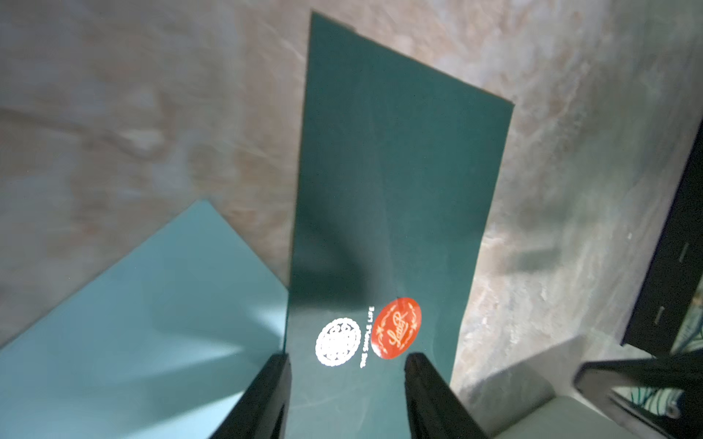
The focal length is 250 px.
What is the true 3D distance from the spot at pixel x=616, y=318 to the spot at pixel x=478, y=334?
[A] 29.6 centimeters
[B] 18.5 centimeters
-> A
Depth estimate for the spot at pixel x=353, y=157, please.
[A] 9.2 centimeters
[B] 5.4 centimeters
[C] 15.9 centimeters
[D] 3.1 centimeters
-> A
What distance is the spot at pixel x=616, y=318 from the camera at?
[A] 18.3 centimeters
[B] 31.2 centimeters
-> B
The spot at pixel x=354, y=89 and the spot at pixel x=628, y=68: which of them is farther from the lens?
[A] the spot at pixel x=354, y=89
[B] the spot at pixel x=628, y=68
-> B
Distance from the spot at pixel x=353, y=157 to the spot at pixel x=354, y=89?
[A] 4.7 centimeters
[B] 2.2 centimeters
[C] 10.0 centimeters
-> B
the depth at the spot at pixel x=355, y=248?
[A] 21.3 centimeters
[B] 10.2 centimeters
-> B
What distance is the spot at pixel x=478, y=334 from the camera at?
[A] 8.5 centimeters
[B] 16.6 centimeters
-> B
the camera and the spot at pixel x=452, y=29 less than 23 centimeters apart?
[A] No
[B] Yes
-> B
